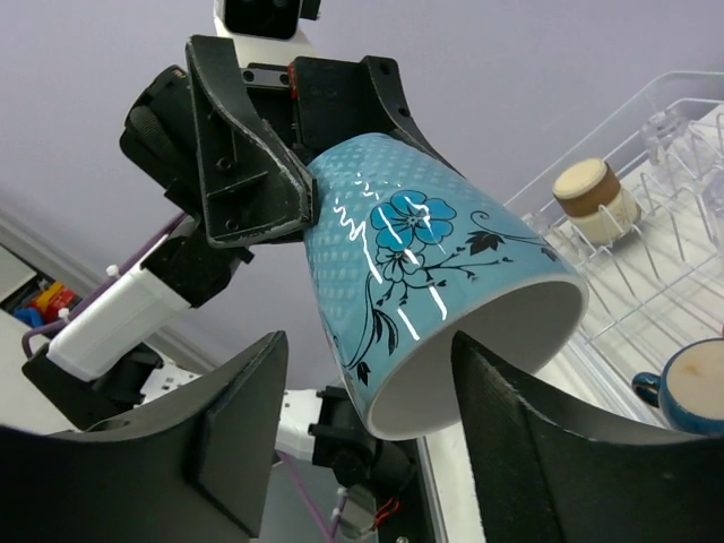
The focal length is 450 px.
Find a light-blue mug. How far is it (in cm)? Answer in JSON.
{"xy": [419, 259], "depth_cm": 12.5}
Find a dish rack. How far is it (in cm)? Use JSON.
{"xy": [657, 279], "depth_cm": 47.7}
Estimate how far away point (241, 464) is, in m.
0.10
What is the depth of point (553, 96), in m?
0.62
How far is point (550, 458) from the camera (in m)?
0.07
